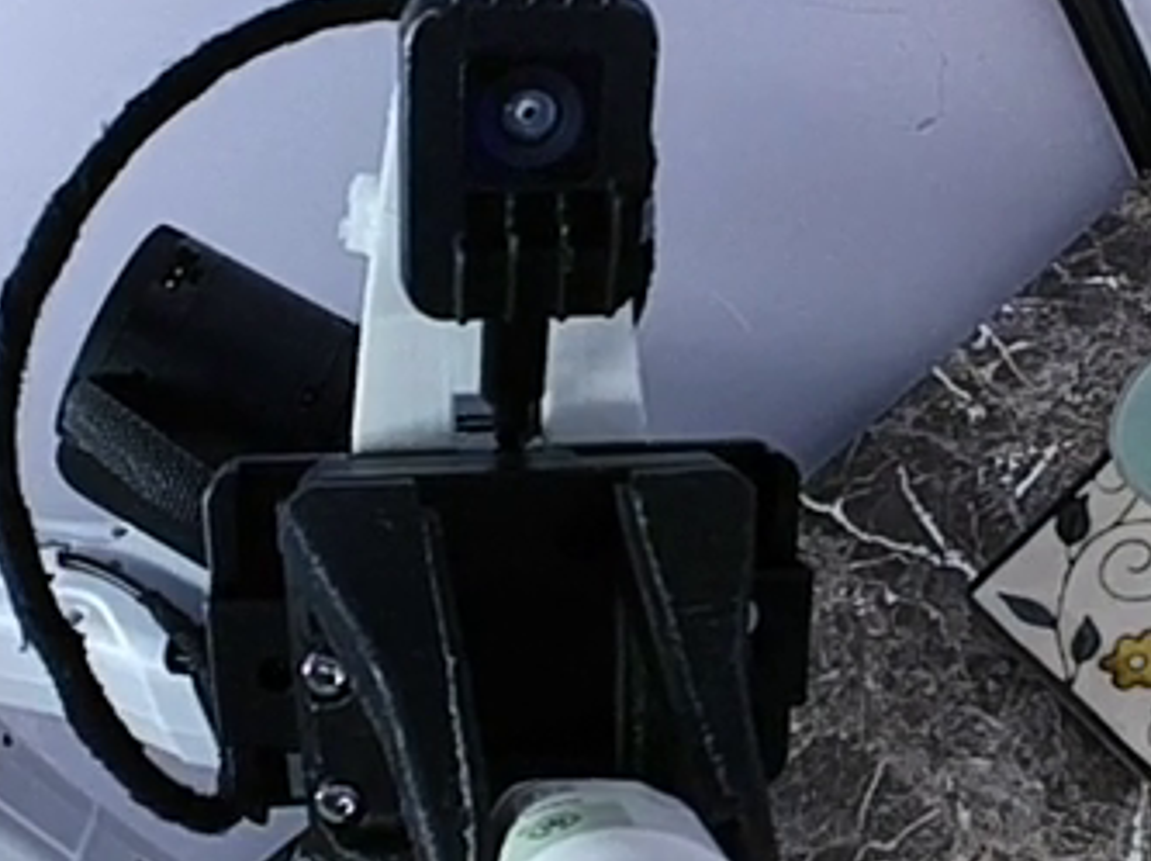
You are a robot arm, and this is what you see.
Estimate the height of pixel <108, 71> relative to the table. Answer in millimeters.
447 mm.
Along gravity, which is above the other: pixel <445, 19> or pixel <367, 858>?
Pixel <445, 19>.
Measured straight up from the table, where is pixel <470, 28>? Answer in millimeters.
431 mm.
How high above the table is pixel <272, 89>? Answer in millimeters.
380 mm.
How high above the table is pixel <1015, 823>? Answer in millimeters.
0 mm.
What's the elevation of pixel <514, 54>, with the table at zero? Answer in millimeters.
424 mm.
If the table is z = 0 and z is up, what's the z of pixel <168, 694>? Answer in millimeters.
328 mm.
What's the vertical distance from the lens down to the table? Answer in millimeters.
462 mm.
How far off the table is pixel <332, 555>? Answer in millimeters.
392 mm.
